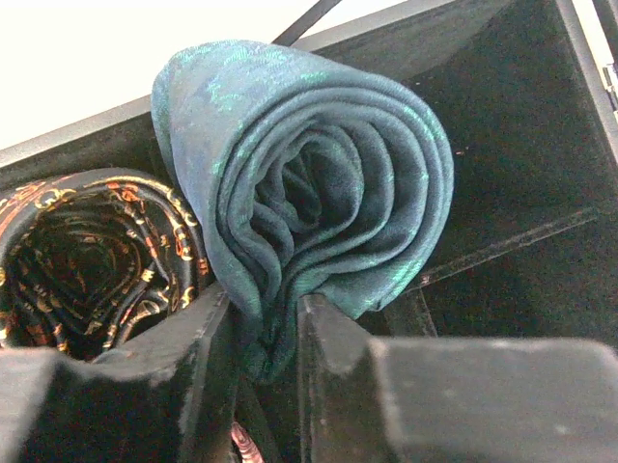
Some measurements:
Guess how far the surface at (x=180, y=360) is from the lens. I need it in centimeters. 7.6 centimetres
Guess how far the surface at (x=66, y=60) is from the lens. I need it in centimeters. 19.0 centimetres
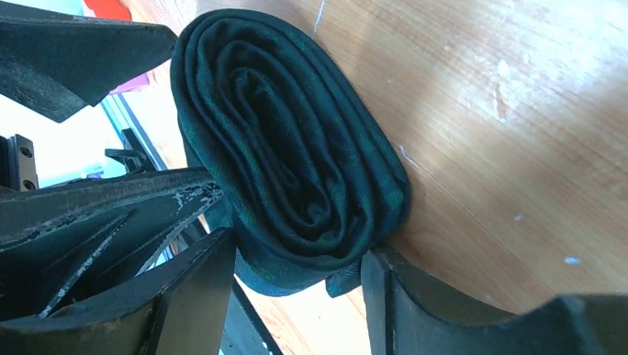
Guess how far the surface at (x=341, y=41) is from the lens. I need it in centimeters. 13.2 centimetres
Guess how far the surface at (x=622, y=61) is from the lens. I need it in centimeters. 7.4 centimetres
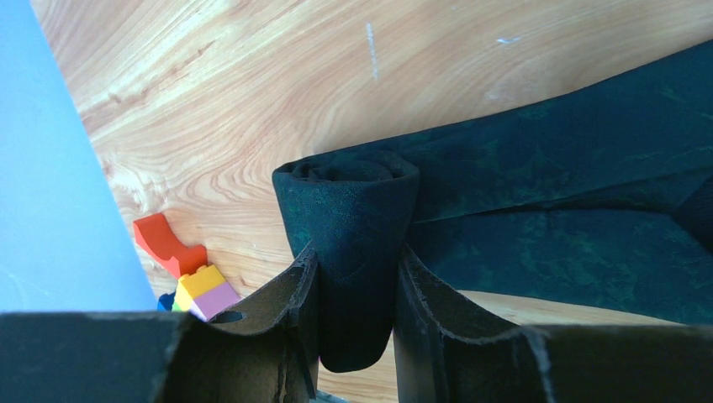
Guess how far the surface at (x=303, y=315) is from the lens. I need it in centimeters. 7.8 centimetres
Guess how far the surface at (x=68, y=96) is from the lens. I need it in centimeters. 41.6 centimetres
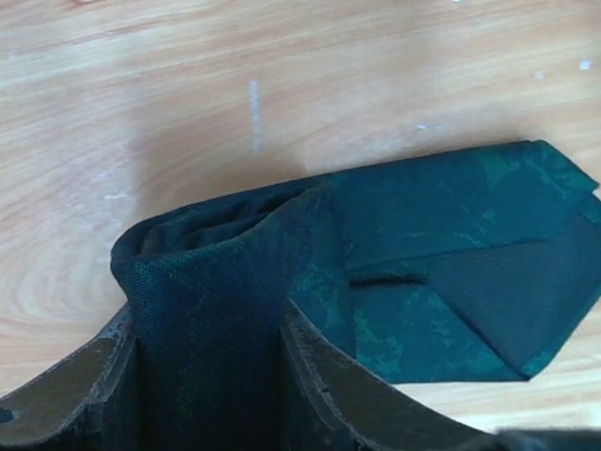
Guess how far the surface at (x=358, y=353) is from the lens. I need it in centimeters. 19.5 centimetres
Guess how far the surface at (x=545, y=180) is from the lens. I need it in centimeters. 19.3 centimetres
